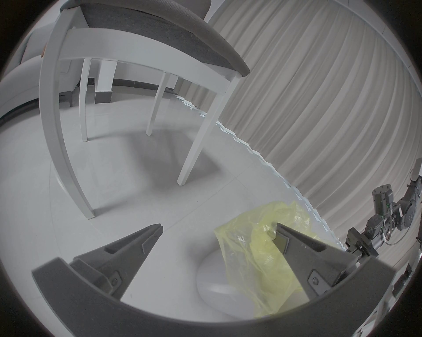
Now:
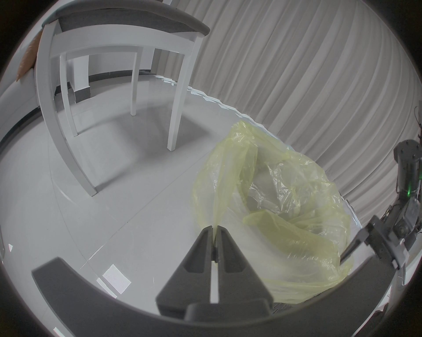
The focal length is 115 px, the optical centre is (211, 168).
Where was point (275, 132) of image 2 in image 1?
[283, 173]
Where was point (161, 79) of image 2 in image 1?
[181, 101]
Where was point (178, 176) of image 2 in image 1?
[184, 216]
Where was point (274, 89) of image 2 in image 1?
[288, 131]
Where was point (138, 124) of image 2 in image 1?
[151, 147]
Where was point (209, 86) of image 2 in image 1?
[227, 118]
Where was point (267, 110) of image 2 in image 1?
[278, 150]
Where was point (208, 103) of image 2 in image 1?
[223, 134]
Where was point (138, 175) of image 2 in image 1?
[142, 208]
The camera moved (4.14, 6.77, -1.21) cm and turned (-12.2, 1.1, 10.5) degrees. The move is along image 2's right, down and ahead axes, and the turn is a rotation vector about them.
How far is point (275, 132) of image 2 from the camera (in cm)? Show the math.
In image 1: (283, 173)
Lens distortion: too large to triangulate
Estimated depth ~ 113.2 cm
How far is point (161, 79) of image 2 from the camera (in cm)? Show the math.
In image 1: (181, 101)
Lens distortion: too large to triangulate
Estimated depth ~ 132.1 cm
